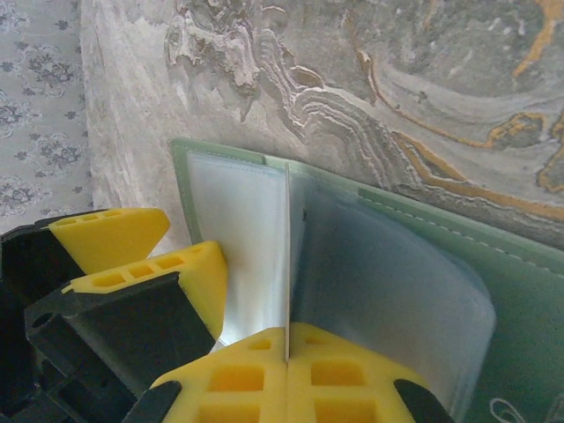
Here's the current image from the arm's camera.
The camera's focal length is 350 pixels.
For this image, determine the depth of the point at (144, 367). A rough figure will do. 12 centimeters
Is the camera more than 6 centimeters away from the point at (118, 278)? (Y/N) Y
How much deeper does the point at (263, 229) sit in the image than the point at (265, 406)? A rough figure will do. 7 centimeters
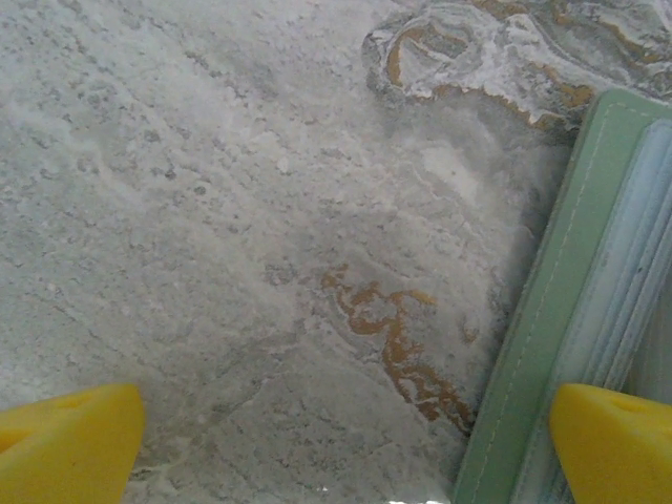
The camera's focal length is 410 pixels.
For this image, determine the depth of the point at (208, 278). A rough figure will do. 10 centimeters
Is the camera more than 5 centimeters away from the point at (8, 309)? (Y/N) Y
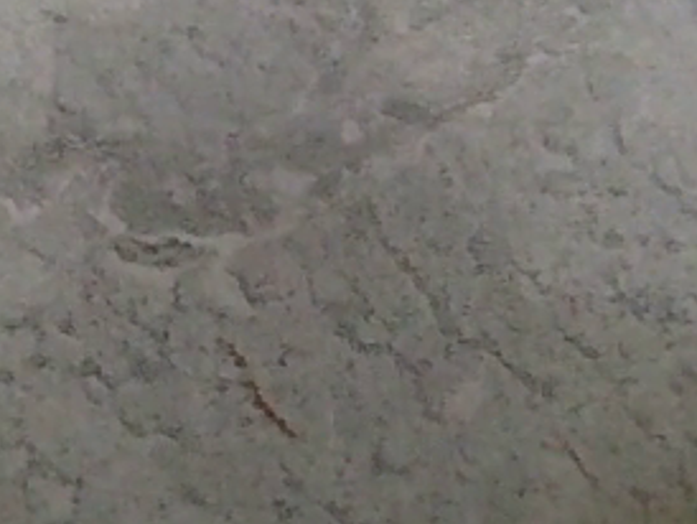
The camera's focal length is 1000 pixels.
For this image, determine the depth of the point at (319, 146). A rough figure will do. 9 centimeters
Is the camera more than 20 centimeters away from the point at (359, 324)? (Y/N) N
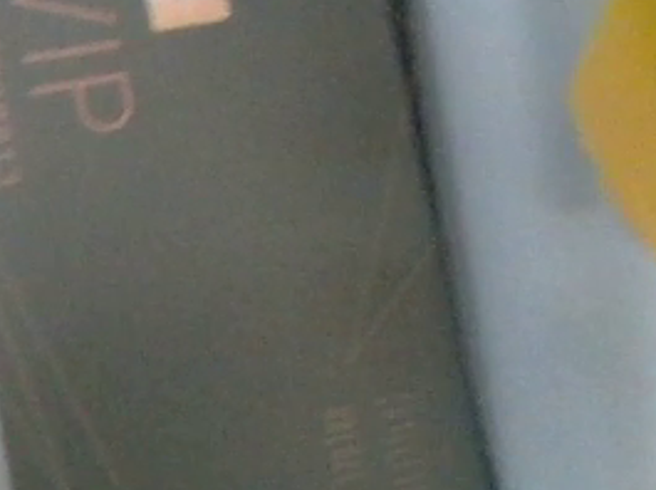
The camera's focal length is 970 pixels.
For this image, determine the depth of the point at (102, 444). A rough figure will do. 10 centimeters
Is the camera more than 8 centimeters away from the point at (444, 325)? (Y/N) Y
